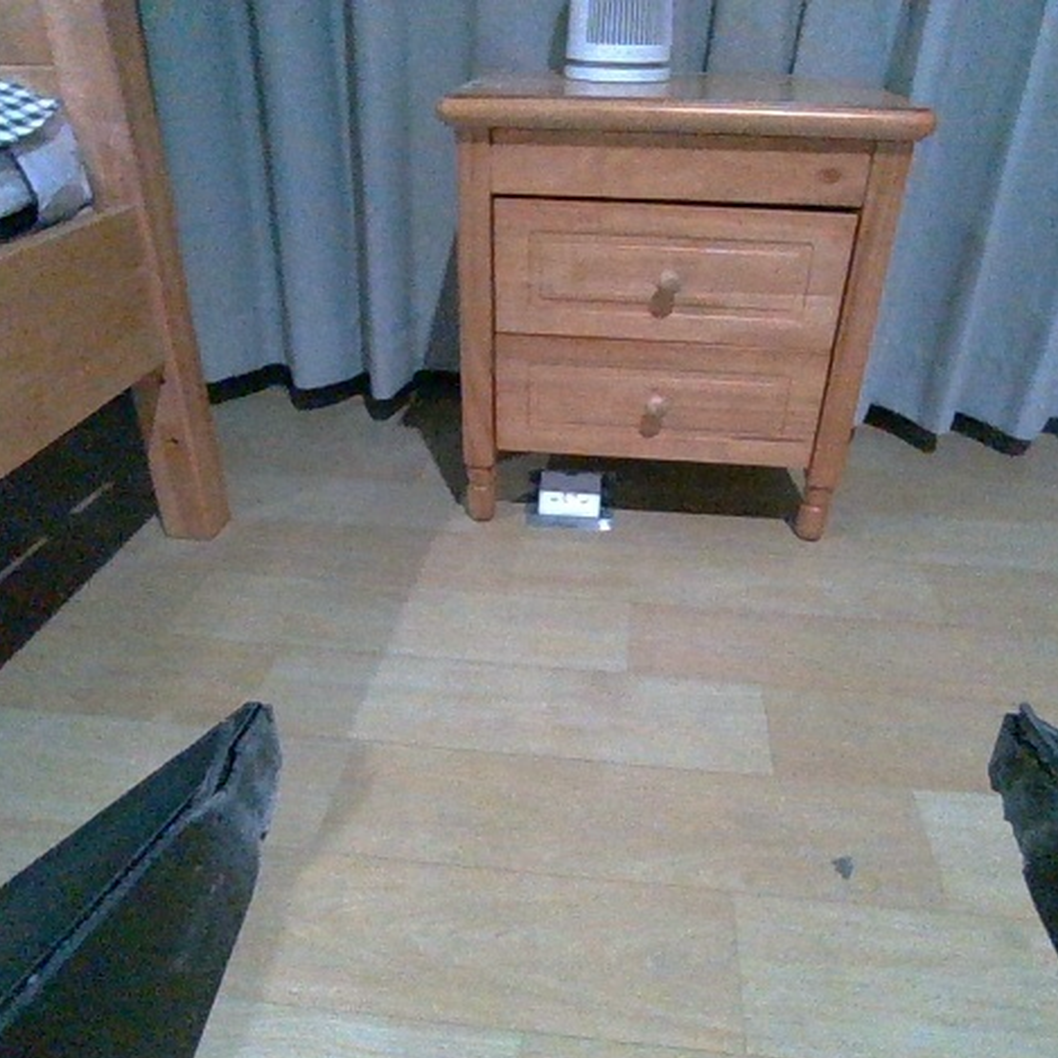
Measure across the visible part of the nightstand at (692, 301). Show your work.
True size ≈ 43.2 cm
Endpoints: (460, 286), (876, 314)
Size in pixels = √((876 - 460)² + (314 - 286)²) = 417 px
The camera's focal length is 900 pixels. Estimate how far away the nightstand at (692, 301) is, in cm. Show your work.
Distance from the camera = focal length · true size / size in pixels = 900 · 43.2 / 417 = 93.2 cm
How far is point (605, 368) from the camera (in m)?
0.989
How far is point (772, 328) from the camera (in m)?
0.947
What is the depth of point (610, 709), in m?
0.862
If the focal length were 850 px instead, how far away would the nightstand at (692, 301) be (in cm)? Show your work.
Distance from the camera = focal length · true size / size in pixels = 850 · 43.2 / 417 = 88.1 cm
